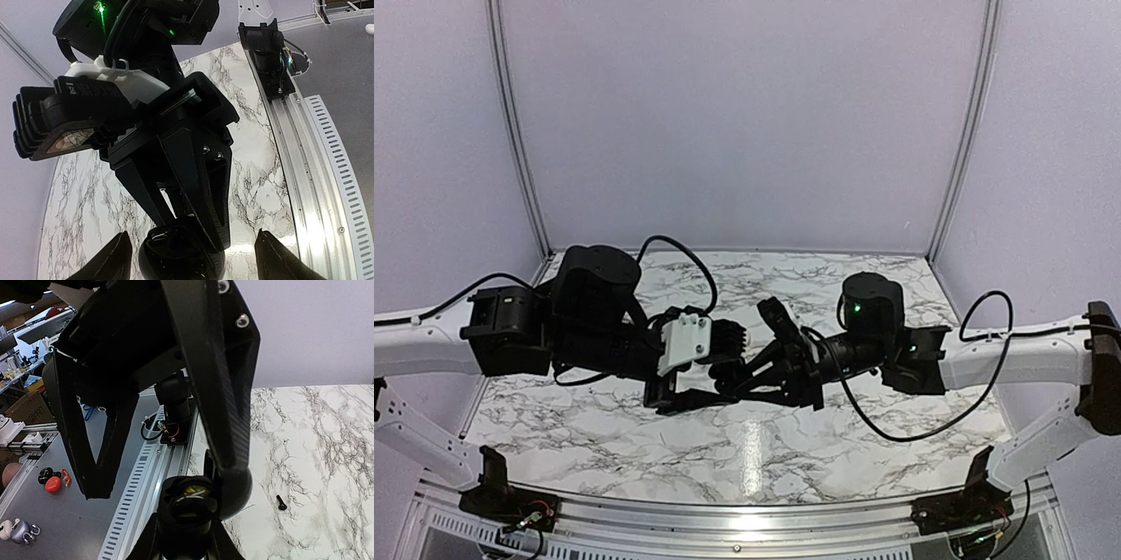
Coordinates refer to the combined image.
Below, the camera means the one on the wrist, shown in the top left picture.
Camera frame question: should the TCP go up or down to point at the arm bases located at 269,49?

Up

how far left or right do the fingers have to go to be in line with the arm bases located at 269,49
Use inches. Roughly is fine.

Right: 6 inches

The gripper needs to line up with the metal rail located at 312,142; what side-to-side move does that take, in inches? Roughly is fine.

Right: 9 inches

